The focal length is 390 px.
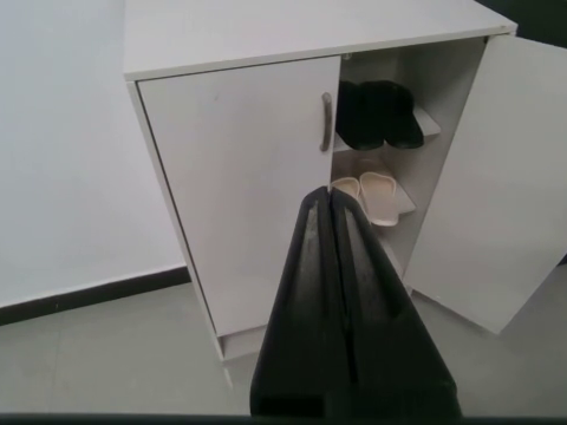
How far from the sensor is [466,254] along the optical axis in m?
0.843

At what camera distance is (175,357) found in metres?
1.057

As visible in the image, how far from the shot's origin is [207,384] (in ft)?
3.320

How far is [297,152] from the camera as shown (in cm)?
59.4

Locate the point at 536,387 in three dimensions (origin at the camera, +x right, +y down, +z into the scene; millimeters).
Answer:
(686, 475, 1013)

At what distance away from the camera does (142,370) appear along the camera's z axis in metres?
1.037

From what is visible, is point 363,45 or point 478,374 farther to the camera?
point 478,374

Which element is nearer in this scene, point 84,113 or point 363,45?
point 363,45

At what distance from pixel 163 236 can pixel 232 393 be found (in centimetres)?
44.9

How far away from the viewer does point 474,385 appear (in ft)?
3.325

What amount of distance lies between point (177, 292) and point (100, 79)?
66.3 cm

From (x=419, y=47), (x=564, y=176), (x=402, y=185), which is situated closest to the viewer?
(x=564, y=176)

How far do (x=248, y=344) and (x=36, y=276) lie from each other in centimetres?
58.7

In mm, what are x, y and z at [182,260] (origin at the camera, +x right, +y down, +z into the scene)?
(-295, 140, 1146)

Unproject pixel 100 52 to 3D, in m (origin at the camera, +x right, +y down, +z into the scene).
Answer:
(-0.324, -0.284, 0.702)

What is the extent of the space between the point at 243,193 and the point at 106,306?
2.512 ft

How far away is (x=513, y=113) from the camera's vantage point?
61.0 cm

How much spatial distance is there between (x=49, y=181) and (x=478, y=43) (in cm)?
87.4

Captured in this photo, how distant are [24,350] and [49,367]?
97mm

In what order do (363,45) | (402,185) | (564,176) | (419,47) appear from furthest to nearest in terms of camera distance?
(402,185), (419,47), (564,176), (363,45)

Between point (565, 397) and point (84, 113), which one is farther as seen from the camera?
point (565, 397)

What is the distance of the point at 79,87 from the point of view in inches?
28.94

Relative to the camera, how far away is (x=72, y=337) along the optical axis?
109.5cm
